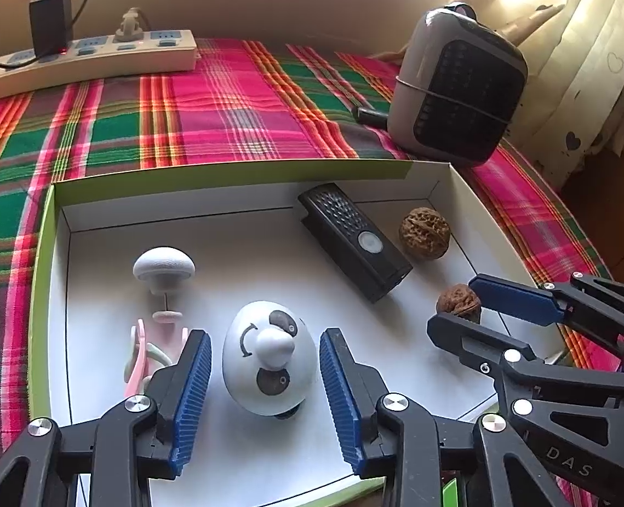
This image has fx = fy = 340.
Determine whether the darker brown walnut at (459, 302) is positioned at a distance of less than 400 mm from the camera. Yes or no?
Yes.
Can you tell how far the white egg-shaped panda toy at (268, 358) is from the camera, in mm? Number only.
113
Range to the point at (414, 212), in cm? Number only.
19.1
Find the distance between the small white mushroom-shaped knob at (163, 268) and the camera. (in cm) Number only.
12.3
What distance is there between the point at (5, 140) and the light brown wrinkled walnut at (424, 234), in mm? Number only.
304
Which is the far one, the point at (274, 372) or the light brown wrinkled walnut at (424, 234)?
light brown wrinkled walnut at (424, 234)
